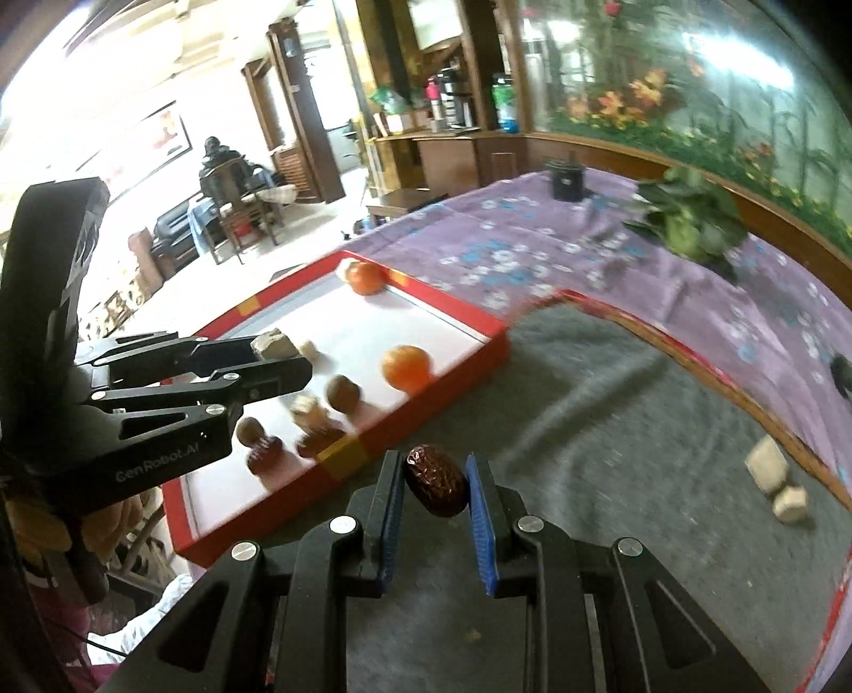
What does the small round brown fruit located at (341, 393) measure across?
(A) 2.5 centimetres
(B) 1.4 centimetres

(A) 2.5 centimetres

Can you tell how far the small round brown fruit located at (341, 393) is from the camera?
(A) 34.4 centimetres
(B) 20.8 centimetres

(B) 20.8 centimetres

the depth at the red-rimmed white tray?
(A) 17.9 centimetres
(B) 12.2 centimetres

(A) 17.9 centimetres

